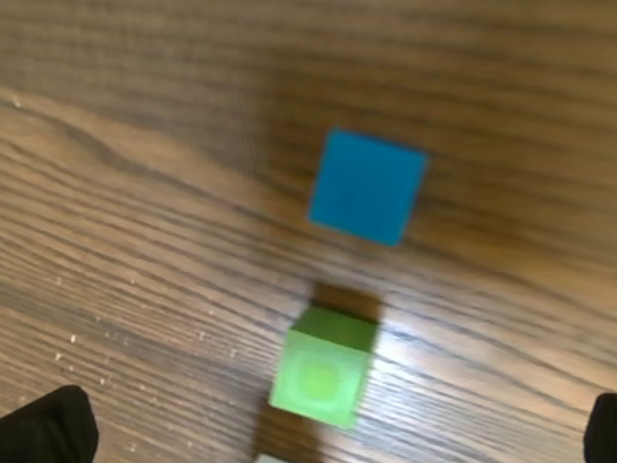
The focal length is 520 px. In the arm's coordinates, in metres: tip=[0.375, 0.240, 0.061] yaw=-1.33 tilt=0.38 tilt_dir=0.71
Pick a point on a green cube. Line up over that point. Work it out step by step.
Green cube: pixel (325, 368)
Going straight down, the gripper lands at: (381, 315)
Error right in the image: about -0.014 m
Error up in the image: about -0.011 m
Image right, in the arm's axes = (cos(yaw), sin(yaw)) = (cos(-1.33), sin(-1.33)) = (0.238, -0.971)
Image up, in the arm's axes = (-sin(yaw), cos(yaw)) = (0.971, 0.238)
Move = error right * image right + error up * image up = -0.014 * (0.238, -0.971) + (-0.011) * (0.971, 0.238) = (-0.014, 0.011) m
Target = tip + move = (0.375, 0.240) + (-0.014, 0.011) = (0.361, 0.251) m
Length of the move = sqrt((-0.014)^2 + 0.011^2) = 0.018 m
Already lined up (within 0.02 m)? 0.018 < 0.02, so yes
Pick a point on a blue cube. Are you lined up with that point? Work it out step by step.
Blue cube: pixel (370, 188)
Going straight down, the gripper lands at: (381, 315)
Error right in the image: about -0.002 m
Error up in the image: about 0.043 m
Image right, in the arm's axes = (cos(yaw), sin(yaw)) = (cos(-1.33), sin(-1.33)) = (0.238, -0.971)
Image up, in the arm's axes = (-sin(yaw), cos(yaw)) = (0.971, 0.238)
Move = error right * image right + error up * image up = -0.002 * (0.238, -0.971) + 0.043 * (0.971, 0.238) = (0.041, 0.012) m
Target = tip + move = (0.375, 0.240) + (0.041, 0.012) = (0.416, 0.252) m
Length of the move = sqrt(0.041^2 + 0.012^2) = 0.043 m
Lined up (within 0.02 m)? 0.043 >= 0.02, so no
